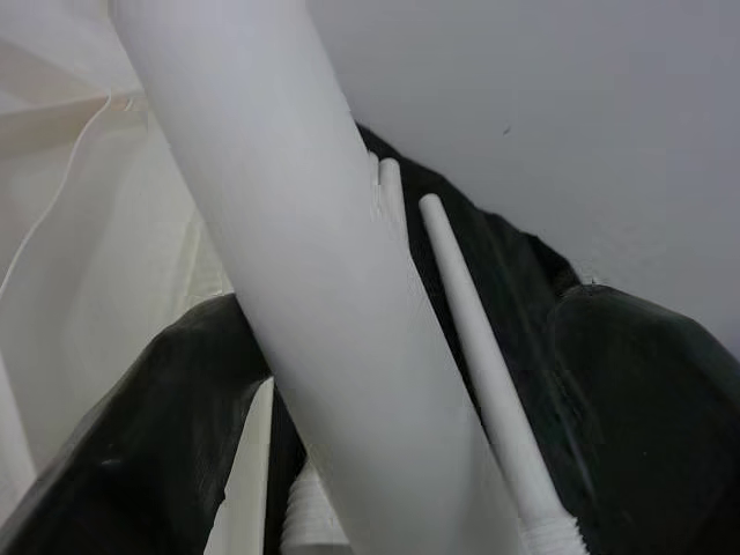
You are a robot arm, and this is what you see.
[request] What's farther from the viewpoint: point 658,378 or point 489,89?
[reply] Point 489,89.
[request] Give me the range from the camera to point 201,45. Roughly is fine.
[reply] 7 centimetres.
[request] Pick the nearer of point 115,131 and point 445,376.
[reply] Point 445,376.
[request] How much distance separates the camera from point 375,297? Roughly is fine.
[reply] 8 centimetres.
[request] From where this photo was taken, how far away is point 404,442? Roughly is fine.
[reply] 8 centimetres.
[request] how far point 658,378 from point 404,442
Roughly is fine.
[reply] 4 centimetres.
